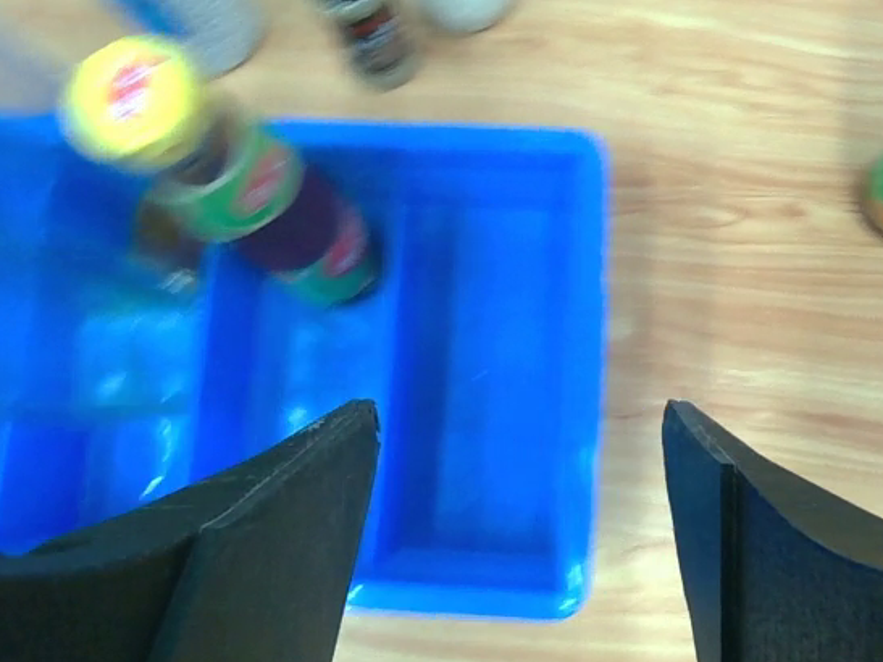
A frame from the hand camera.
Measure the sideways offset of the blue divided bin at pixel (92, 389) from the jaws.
21.8 cm left

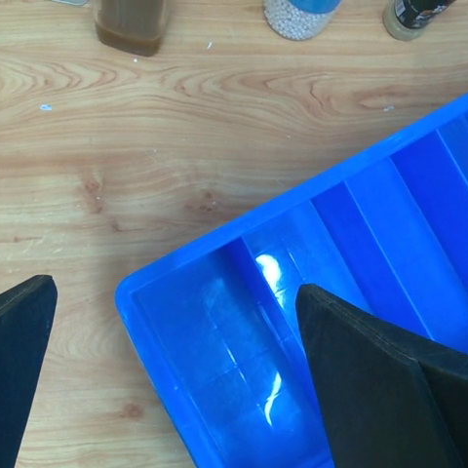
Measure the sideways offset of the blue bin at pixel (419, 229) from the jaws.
20.3 cm right

